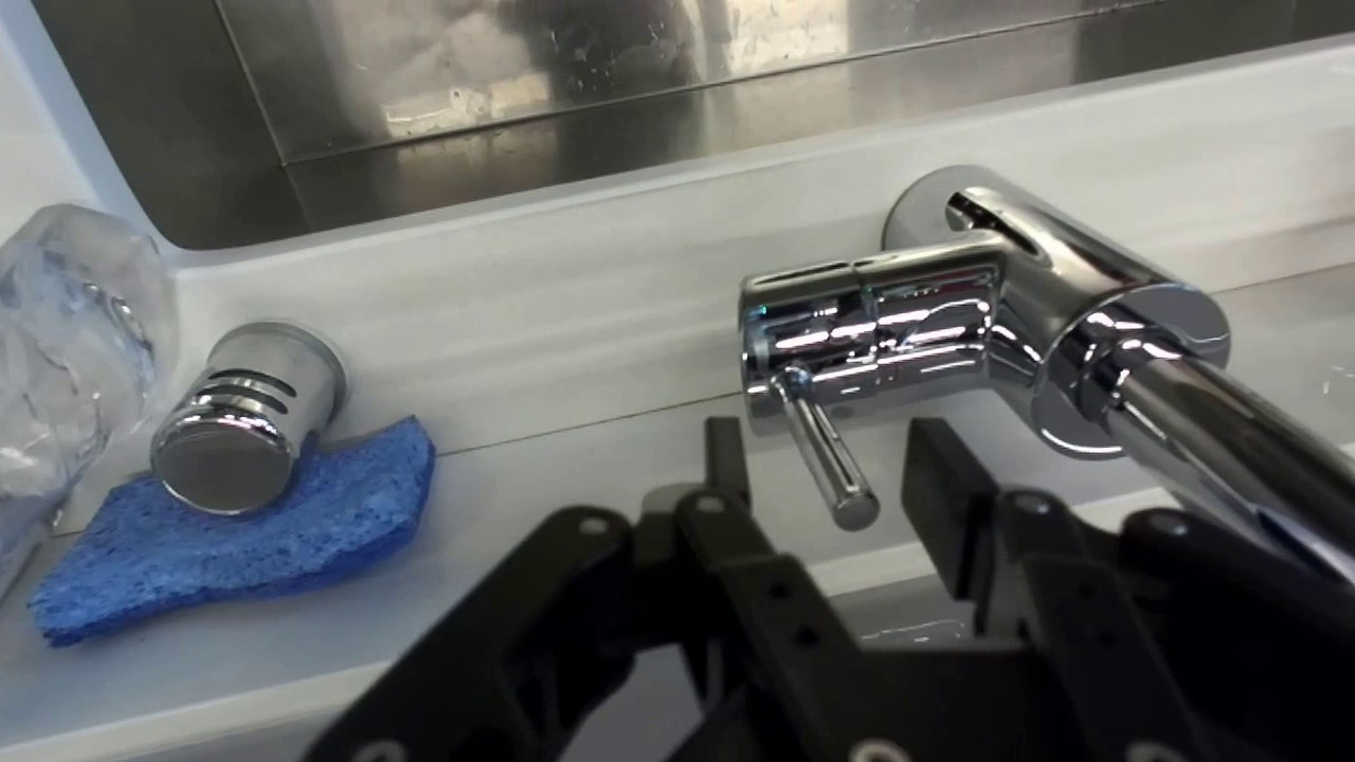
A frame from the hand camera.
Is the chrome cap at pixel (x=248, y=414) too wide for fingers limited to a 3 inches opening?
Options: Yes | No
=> No
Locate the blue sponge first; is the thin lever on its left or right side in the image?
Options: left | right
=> right
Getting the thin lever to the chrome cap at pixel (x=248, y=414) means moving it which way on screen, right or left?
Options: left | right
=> left
